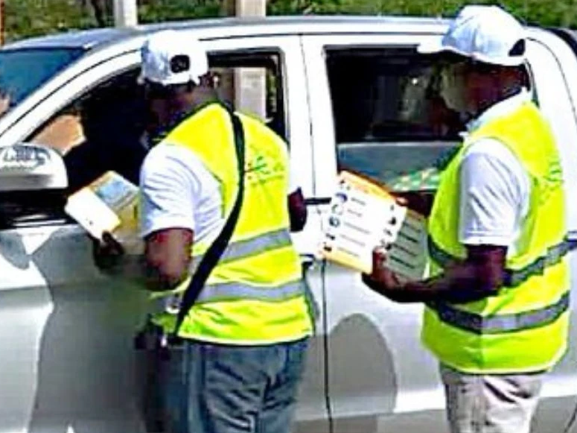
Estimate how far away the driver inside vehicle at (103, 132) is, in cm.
620.7
